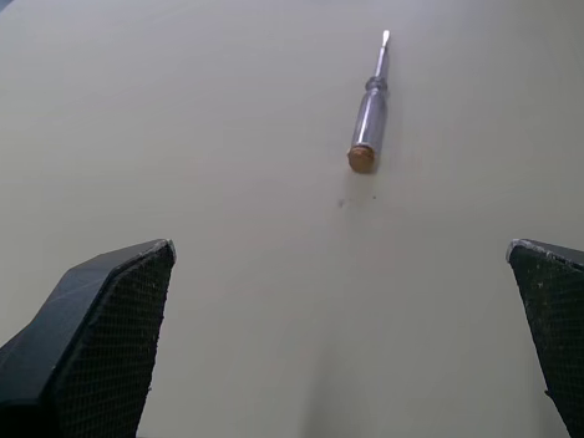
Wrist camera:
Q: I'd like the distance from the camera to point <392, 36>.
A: Roughly 30.7 centimeters
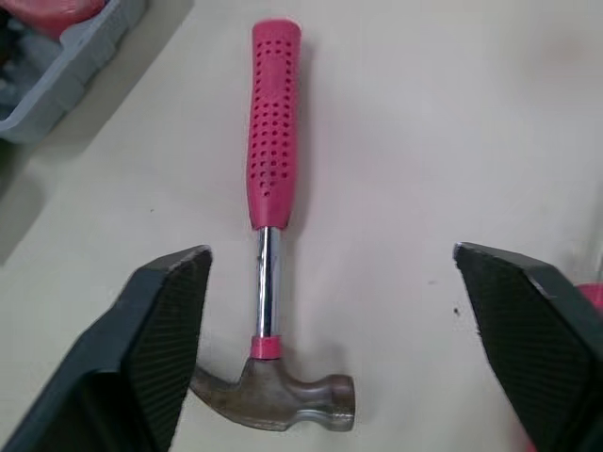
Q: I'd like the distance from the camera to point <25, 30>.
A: Roughly 17.1 centimeters
